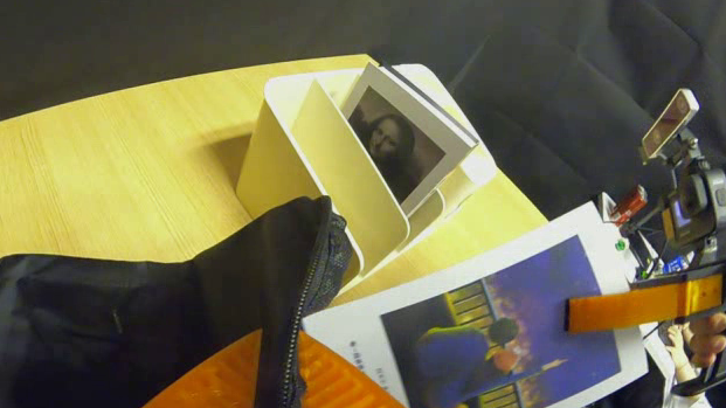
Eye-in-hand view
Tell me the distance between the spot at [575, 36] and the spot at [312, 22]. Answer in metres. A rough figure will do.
Roughly 0.92 m.
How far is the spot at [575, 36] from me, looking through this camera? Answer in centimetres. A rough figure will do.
Roughly 99 cm.
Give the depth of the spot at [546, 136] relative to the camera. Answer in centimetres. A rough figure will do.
Roughly 122 cm.
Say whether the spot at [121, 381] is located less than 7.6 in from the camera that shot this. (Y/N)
N.
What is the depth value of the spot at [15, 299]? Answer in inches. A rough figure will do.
Roughly 9 in.
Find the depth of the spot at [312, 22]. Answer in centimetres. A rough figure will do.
Roughly 67 cm.
